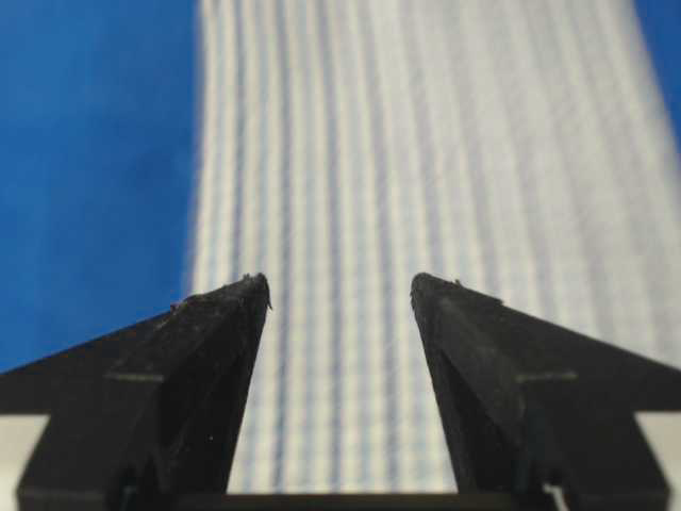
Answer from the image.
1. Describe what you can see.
My two black gripper fingers are open above a pale striped cloth lying on a blue surface.
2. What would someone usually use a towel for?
A towel is normally used for drying or wiping things.
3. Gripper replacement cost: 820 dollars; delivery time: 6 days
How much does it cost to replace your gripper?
820 dollars
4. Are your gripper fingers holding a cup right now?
No, there is nothing between my gripper fingers.
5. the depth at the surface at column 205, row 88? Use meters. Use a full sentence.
The surface at column 205, row 88 is at a depth of 0.455 m.
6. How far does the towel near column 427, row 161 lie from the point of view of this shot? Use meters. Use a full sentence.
From where the picture was taken, the towel near column 427, row 161 is about 0.420 m away.
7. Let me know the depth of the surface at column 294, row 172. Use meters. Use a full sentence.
The photo places the surface at column 294, row 172 at a depth of 0.422 m.
